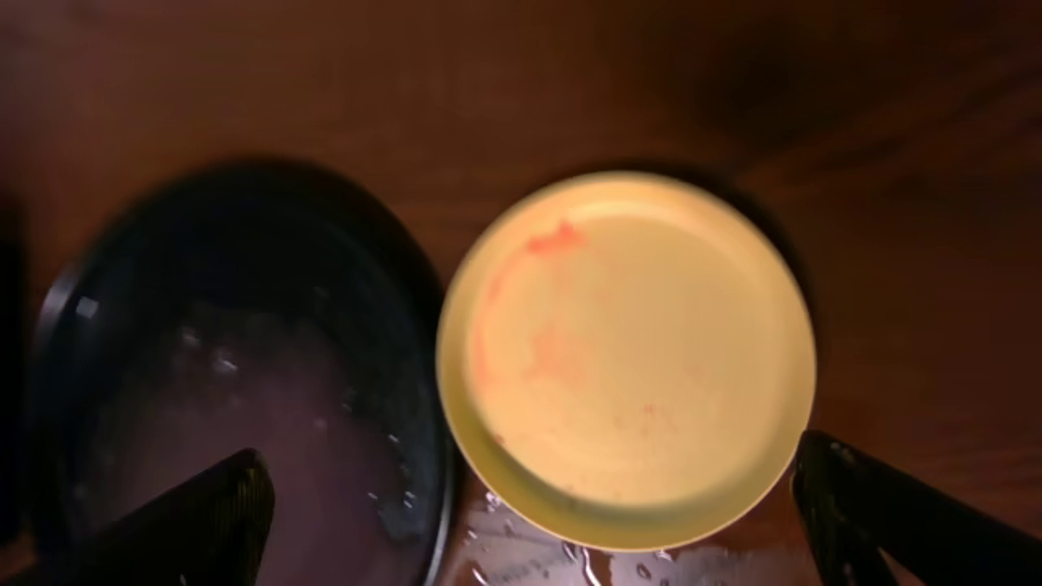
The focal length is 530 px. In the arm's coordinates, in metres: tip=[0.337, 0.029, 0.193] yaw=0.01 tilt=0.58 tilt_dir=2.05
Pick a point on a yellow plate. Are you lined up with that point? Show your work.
Yellow plate: pixel (627, 339)
Going straight down, the gripper lands at: (623, 387)
Offset right in the image ≈ 0.002 m
Offset up in the image ≈ 0.025 m
Image right, in the arm's axes = (cos(yaw), sin(yaw)) = (cos(0.01), sin(0.01)) = (1.000, 0.010)
Image up, in the arm's axes = (-sin(yaw), cos(yaw)) = (-0.010, 1.000)
Move = offset right · image right + offset up · image up = 0.002 · (1.000, 0.010) + 0.025 · (-0.010, 1.000) = (0.002, 0.025) m
Goal = tip + move = (0.337, 0.029) + (0.002, 0.025) = (0.339, 0.054) m
Length of the move = √(0.002² + 0.025²) = 0.025 m
Lined up (within 0.02 m)? 0.025 ≥ 0.02, so no
